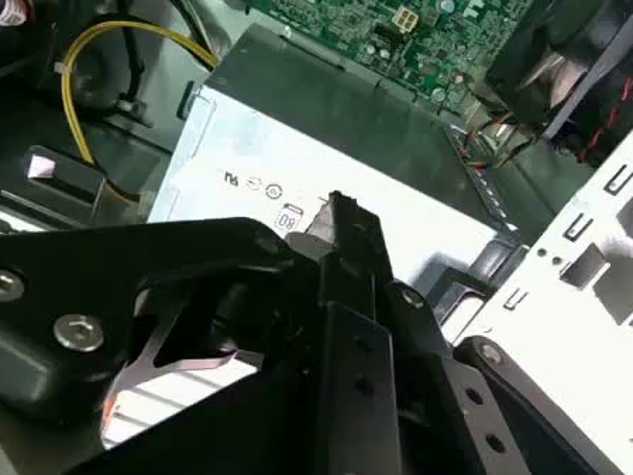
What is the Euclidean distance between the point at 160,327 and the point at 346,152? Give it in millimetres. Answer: 132 millimetres
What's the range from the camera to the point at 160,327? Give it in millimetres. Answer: 101 millimetres
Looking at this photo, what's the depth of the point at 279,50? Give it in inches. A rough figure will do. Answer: 12 inches
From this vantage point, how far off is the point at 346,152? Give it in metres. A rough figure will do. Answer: 0.22 metres
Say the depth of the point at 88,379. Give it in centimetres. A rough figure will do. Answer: 7 centimetres
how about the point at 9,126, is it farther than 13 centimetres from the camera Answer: yes
